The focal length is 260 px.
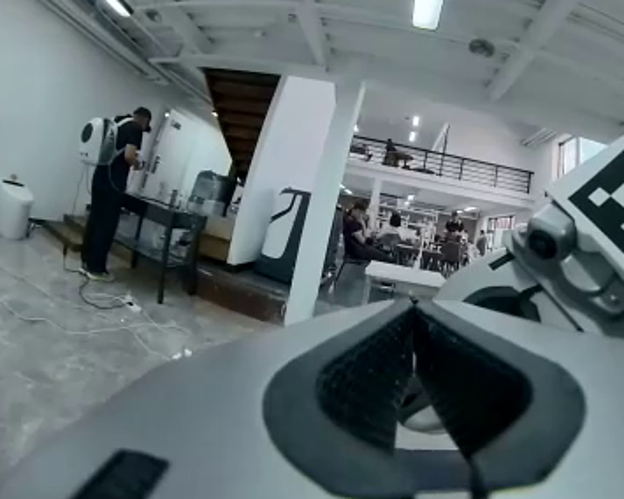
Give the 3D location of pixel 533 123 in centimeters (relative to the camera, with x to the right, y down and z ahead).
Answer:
(236.4, -128.2, 197.2)

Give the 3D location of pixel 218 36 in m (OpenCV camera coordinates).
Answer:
(-1.330, -2.423, 2.648)

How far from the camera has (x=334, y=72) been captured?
246.4 centimetres

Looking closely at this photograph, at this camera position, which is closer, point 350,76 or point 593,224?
point 593,224

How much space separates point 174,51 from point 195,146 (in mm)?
2062

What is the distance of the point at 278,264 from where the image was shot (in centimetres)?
314.9

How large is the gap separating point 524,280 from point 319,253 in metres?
2.500

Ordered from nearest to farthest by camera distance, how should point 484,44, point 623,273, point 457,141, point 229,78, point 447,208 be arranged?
point 623,273 < point 484,44 < point 229,78 < point 457,141 < point 447,208

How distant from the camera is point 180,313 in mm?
2513

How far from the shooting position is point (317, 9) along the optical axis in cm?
177.6

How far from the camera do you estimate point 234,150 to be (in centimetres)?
454.7

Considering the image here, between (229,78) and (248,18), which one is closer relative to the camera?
(248,18)

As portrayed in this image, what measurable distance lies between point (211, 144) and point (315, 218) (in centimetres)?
376.7

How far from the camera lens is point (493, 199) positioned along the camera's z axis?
4.276 m

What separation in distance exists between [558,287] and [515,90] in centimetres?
317.6

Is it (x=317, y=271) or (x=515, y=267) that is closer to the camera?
(x=515, y=267)

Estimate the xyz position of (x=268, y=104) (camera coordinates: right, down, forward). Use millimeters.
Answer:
(-729, -1988, 3515)

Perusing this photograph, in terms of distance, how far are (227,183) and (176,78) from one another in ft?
6.134

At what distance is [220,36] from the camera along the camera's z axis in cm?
265.0

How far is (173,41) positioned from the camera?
9.594 ft

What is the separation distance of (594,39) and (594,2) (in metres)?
0.409

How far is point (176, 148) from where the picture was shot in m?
4.695

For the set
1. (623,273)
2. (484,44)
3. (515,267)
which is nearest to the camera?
(623,273)
